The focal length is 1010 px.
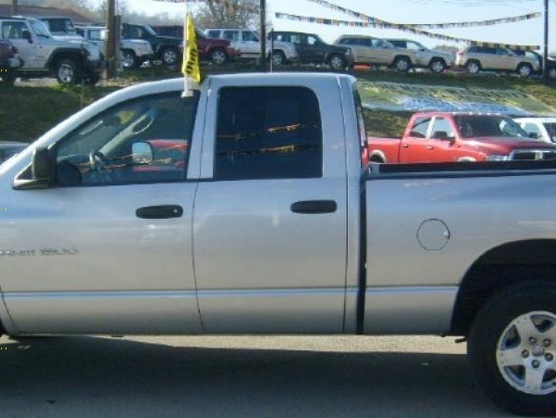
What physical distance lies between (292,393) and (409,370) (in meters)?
1.07

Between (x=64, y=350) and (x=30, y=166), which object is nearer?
(x=30, y=166)

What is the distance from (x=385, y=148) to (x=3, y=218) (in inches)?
590

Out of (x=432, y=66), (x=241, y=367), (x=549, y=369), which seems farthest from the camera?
(x=432, y=66)

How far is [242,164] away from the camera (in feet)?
20.3

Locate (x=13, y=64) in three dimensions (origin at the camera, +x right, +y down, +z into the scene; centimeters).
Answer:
(-671, -366, 2586)

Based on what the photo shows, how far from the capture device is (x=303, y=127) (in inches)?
246

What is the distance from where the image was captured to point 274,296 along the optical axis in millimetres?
6089

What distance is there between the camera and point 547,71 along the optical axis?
45.4m

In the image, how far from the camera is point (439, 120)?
2026 cm

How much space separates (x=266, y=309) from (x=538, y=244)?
66.3 inches

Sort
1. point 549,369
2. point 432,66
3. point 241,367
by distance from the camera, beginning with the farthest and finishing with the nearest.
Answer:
point 432,66 → point 241,367 → point 549,369

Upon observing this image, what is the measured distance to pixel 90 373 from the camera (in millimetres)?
7129

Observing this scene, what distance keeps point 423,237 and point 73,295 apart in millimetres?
2147

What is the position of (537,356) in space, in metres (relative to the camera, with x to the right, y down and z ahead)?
(1.56, 0.88, 6.06)

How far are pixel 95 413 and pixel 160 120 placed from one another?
1849 mm

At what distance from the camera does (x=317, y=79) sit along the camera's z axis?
638cm

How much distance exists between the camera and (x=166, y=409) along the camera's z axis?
625 centimetres

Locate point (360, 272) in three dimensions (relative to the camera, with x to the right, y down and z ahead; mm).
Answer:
(493, 382, 6046)

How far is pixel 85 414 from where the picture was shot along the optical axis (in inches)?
242

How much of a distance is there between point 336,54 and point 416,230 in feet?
117

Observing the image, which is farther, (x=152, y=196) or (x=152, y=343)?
(x=152, y=343)

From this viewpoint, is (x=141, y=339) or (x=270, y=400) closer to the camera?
(x=270, y=400)
